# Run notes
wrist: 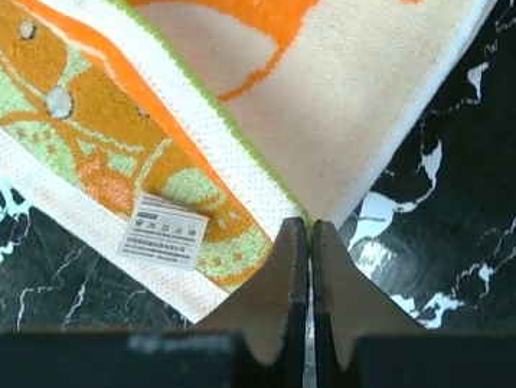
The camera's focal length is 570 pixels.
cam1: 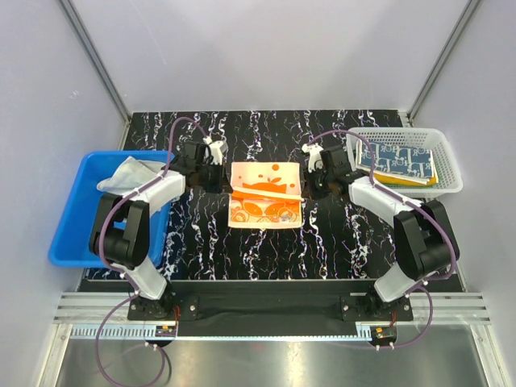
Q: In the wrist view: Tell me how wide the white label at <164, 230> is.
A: 30 mm.
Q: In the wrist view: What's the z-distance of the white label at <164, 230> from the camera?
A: 221 mm.
